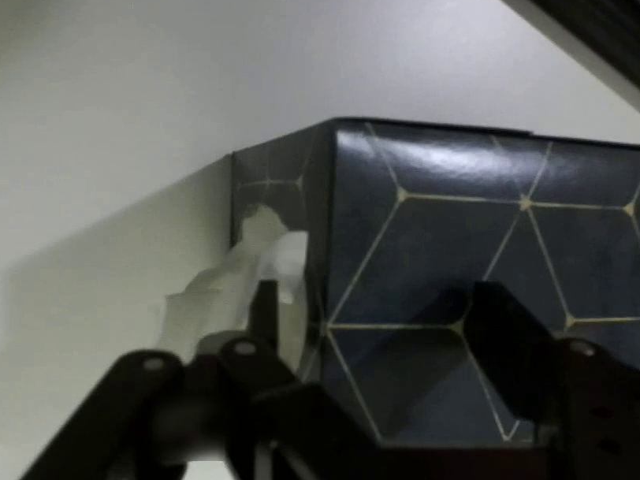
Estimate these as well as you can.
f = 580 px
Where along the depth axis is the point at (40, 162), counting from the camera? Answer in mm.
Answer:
Somewhere near 225 mm.
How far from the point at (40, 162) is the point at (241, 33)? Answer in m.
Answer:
Somewhere around 0.103 m.
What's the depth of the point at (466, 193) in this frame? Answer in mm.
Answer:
Close to 157 mm.
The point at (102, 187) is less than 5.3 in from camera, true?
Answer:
no
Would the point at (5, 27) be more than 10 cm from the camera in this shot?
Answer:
yes
